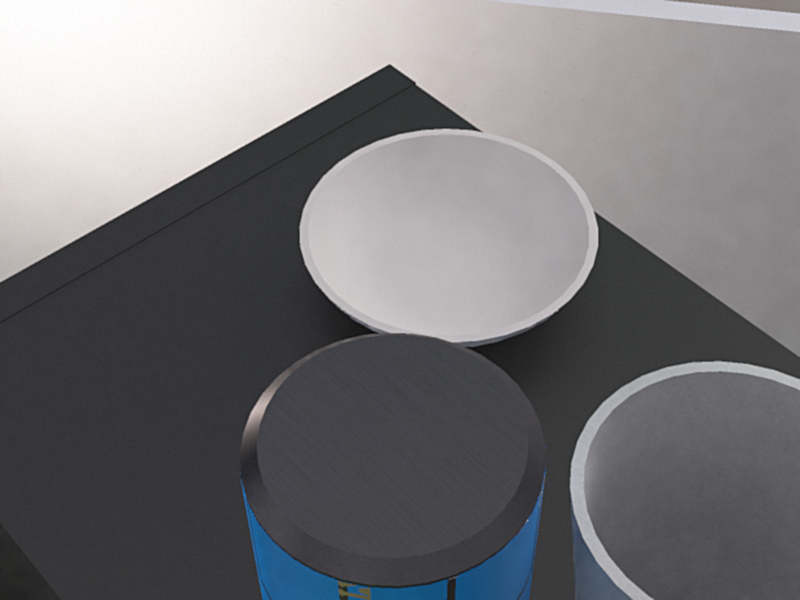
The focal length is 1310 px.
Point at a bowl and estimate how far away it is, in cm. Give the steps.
Pixel: (449, 236)
Endpoints: (303, 211), (594, 259)
Size in pixels = √((594 - 303)² + (259 - 211)²) = 295 px
Physical size ≈ 10.4 cm
Depth = focal length × physical size / size in pixels = 1310 × 10.4 / 295 = 46.2 cm
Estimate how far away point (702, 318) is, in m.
0.461
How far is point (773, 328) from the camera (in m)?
1.061
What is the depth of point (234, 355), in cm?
45.2
